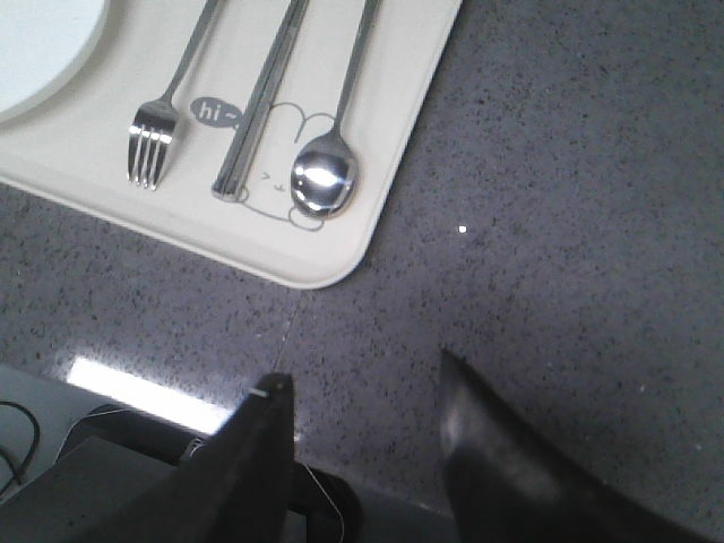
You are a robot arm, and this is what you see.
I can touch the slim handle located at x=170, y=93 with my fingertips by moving 11.5 centimetres left, 4.6 centimetres up and 24.1 centimetres forward.
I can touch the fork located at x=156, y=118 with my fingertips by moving 11.9 centimetres left, 3.4 centimetres up and 22.6 centimetres forward.
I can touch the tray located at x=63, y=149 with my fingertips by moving 17.6 centimetres left, 1.5 centimetres up and 22.9 centimetres forward.
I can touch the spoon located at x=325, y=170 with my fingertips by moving 2.3 centimetres left, 0.8 centimetres up and 21.1 centimetres forward.
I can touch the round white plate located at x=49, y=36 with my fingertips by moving 19.2 centimetres left, 7.7 centimetres up and 26.7 centimetres forward.
